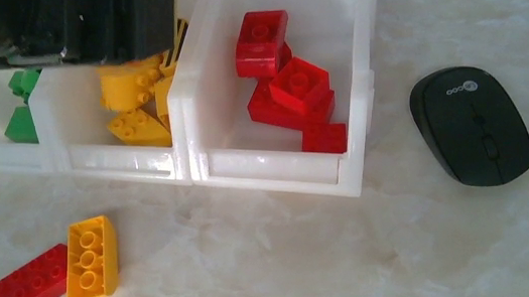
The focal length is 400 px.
Is the black mouse at [471, 124] narrow enough to fit in the gripper, which opens to 0.03 meters?
Answer:
no
Identify the direction, left or right, in which the black mouse at [471, 124] must move to be horizontally centred in the picture.
Answer:
left
